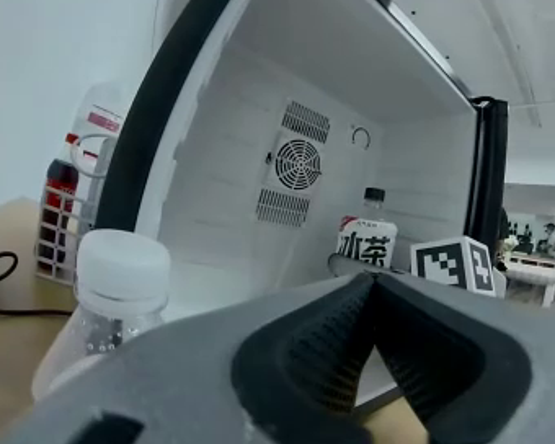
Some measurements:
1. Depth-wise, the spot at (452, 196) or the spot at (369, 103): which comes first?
spot at (452, 196)
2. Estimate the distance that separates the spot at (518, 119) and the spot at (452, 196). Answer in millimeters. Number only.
5135
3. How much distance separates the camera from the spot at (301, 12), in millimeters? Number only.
212
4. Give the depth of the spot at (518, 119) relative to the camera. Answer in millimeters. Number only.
2829
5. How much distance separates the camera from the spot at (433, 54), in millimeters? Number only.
215
